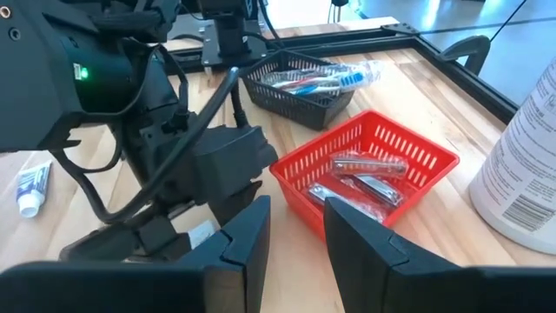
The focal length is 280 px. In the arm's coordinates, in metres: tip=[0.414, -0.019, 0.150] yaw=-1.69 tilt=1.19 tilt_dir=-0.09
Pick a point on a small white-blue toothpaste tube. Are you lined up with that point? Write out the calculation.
Small white-blue toothpaste tube: pixel (33, 176)
Spot straight below the gripper: below the image
Error right in the image ≈ -0.319 m
Error up in the image ≈ 0.167 m
Image right, in the arm's axes = (cos(yaw), sin(yaw)) = (cos(-1.69), sin(-1.69)) = (-0.119, -0.993)
Image up, in the arm's axes = (-sin(yaw), cos(yaw)) = (0.993, -0.119)
Move = error right × image right + error up × image up = -0.319 × (-0.119, -0.993) + 0.167 × (0.993, -0.119) = (0.204, 0.297) m
Goal = tip + move = (0.414, -0.019) + (0.204, 0.297) = (0.618, 0.278) m
Length of the move = √(0.204² + 0.297²) = 0.360 m
Lined up (within 0.02 m)? 0.360 ≥ 0.02, so no
